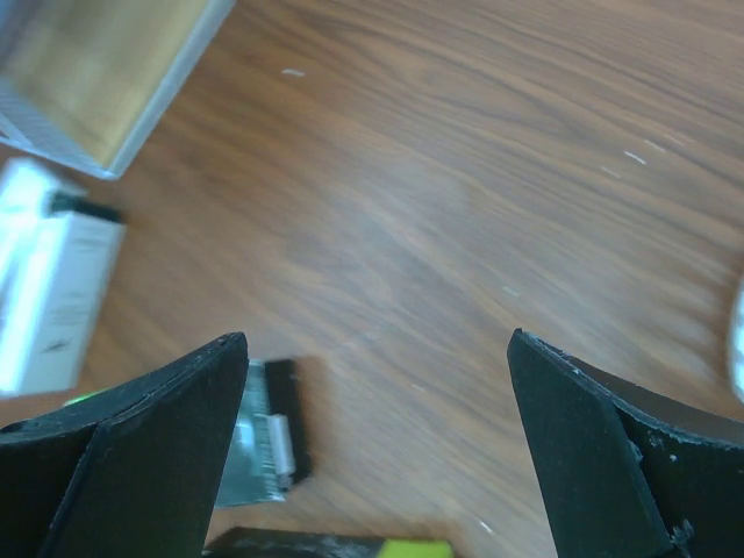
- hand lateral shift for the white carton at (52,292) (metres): left by 0.283
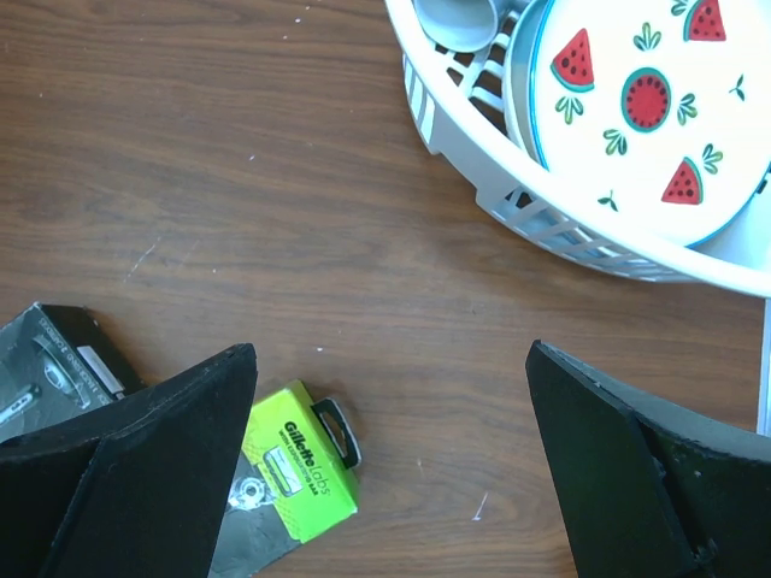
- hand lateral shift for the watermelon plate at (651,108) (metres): right by 0.174
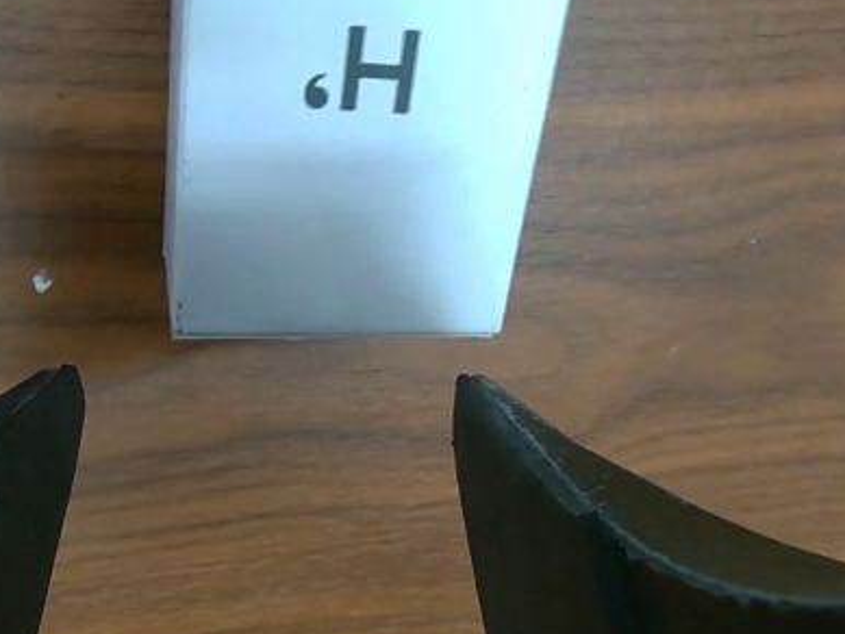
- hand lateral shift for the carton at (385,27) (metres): right by 0.018
